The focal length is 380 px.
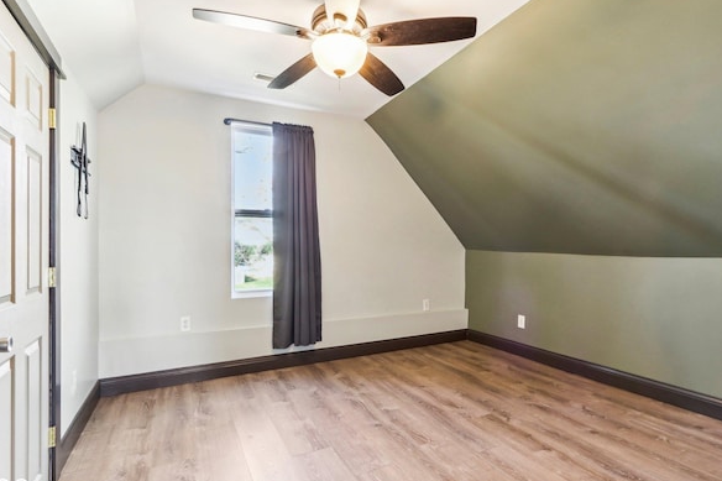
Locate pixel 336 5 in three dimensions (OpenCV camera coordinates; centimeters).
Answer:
(-10, -100, 163)

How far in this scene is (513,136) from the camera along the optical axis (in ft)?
9.15

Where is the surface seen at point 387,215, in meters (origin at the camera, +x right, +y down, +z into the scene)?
(0.30, -0.27, 4.13)

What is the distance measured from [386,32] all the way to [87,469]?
2675 millimetres

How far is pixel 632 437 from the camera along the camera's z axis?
87.6 inches

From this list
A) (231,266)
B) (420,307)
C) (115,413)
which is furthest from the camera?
(420,307)

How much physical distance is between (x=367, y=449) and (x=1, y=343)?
175cm

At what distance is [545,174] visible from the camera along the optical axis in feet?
9.45

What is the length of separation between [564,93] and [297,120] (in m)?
2.32

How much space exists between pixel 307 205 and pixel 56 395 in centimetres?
224

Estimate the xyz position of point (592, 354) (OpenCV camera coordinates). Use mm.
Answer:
(2057, 1010, 3232)

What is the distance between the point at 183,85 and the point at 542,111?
2.77 metres

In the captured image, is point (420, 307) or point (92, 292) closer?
point (92, 292)

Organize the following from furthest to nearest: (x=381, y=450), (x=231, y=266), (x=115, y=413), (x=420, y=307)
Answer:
(x=420, y=307) > (x=231, y=266) > (x=115, y=413) > (x=381, y=450)

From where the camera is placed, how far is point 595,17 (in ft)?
6.04

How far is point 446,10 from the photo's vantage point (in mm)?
2090

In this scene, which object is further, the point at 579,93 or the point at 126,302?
the point at 126,302

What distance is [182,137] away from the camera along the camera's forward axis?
3.23m

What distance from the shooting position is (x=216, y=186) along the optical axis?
3.34m

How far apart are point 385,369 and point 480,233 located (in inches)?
71.2

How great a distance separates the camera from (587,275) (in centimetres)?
332

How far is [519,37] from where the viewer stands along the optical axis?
7.08 ft
